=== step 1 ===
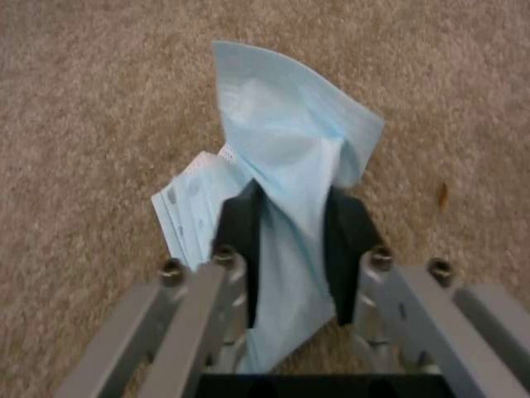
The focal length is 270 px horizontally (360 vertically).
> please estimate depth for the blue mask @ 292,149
13.0 cm
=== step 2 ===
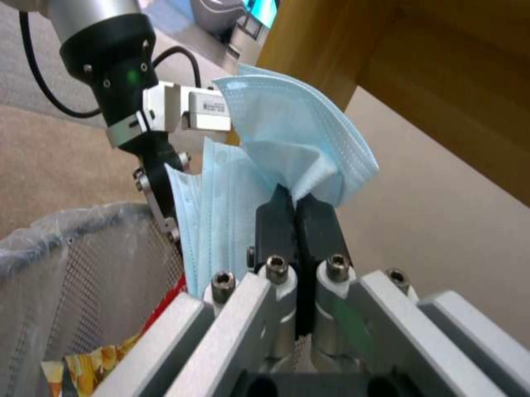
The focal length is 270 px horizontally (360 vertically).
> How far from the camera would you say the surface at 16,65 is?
98.9 cm
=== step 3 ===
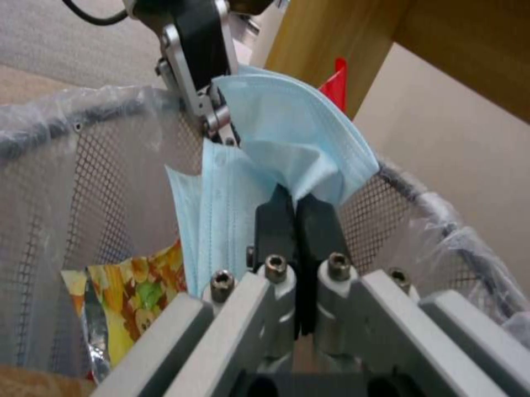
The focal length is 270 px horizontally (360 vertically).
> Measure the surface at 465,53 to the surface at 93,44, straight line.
127.3 cm
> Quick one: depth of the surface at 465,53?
63.9 cm
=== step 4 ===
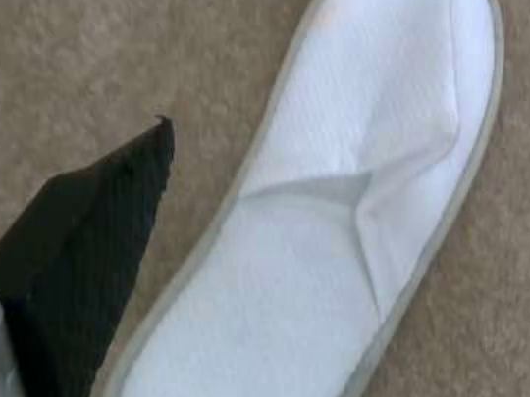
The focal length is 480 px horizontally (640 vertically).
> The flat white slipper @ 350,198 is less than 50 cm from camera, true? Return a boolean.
true
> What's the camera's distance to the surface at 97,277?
9.4 cm
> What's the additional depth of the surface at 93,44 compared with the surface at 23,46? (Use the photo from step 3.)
18.6 cm
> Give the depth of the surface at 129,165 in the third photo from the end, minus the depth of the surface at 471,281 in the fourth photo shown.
71.6 cm
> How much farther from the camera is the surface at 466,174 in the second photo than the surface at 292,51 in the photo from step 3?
34.2 cm
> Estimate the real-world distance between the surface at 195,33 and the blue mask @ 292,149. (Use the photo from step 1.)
13.2 cm
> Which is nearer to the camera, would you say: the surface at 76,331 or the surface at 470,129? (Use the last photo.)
the surface at 76,331
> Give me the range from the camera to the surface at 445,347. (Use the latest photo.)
22.7 cm
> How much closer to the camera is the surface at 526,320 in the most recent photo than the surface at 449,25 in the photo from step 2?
43.3 cm
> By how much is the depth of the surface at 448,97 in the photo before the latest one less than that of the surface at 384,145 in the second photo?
14.0 cm
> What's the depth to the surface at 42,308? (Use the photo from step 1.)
12.4 cm
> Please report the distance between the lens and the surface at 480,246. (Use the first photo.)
11.9 cm
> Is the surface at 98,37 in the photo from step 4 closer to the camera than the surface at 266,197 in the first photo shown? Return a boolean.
false
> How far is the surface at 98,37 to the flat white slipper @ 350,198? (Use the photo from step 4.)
15.2 cm
